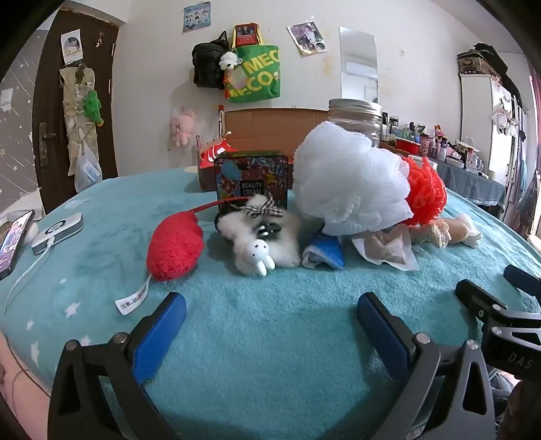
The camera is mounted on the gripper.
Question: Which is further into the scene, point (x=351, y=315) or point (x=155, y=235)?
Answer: Point (x=155, y=235).

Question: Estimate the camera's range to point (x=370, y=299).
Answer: Approx. 9.4 cm.

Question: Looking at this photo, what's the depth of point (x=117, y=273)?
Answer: Approx. 12.9 cm.

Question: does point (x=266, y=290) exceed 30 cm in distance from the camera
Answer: No.

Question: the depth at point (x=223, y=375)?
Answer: Approx. 7.5 cm.

